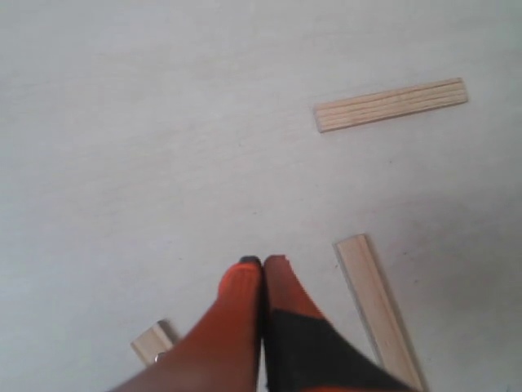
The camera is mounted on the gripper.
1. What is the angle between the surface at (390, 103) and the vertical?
87°
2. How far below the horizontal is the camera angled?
77°
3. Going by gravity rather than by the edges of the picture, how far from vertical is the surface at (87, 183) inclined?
90°
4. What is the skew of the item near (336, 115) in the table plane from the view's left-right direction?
14°
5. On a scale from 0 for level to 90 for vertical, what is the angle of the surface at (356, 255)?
10°
